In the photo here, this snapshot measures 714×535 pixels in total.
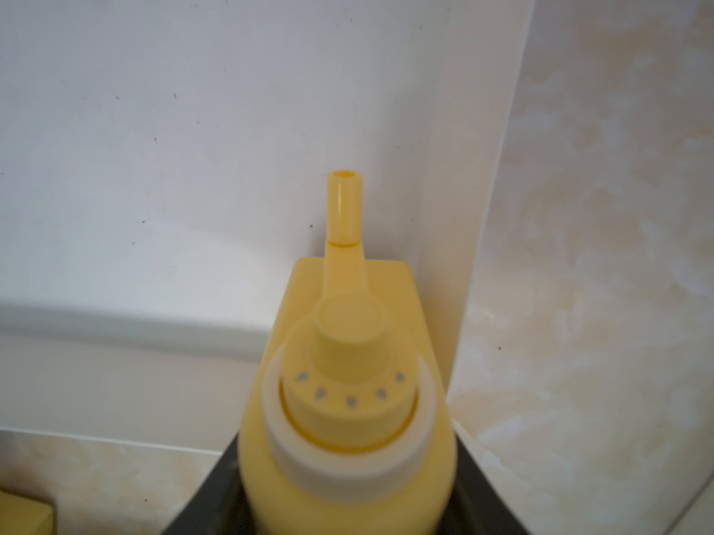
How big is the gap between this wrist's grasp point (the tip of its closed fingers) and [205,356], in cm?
8.6

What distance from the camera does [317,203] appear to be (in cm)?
12.5

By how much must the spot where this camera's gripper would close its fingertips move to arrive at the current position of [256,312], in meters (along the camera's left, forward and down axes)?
(0.043, 0.042, -0.028)

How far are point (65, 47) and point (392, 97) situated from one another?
125 millimetres

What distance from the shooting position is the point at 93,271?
0.131 meters

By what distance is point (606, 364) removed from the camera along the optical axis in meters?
0.153

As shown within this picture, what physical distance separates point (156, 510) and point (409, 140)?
0.240 m

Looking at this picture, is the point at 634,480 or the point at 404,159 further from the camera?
the point at 634,480

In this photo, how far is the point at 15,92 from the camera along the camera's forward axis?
4.31 inches

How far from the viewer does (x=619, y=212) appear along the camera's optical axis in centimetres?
13.1

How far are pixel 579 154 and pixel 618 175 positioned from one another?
0.019 metres

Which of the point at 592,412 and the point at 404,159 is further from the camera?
the point at 592,412

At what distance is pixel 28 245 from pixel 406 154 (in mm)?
172

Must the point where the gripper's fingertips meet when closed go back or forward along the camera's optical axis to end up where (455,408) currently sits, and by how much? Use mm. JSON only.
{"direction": "forward", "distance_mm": 63}

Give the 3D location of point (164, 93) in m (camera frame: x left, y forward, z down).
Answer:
(0.075, 0.111, -0.063)

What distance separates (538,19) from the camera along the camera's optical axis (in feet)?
0.358

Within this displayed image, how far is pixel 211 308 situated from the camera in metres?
0.138

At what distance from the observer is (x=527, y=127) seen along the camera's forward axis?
12.0 cm

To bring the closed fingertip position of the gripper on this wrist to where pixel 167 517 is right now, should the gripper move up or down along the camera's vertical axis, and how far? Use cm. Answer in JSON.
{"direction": "down", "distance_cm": 9.4}

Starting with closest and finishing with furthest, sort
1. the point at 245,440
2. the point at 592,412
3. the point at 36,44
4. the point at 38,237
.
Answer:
the point at 245,440 → the point at 36,44 → the point at 38,237 → the point at 592,412

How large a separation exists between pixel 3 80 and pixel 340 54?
0.436 ft

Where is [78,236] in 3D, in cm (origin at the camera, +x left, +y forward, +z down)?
(12.4, 12.6, -1.3)

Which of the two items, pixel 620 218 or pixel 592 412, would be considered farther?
pixel 592 412

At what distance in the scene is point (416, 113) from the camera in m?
0.116

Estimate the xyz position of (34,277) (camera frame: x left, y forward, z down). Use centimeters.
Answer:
(15.1, 13.2, 0.5)

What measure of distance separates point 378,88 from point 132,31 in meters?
0.093

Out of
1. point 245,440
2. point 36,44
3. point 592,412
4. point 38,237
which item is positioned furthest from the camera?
point 592,412
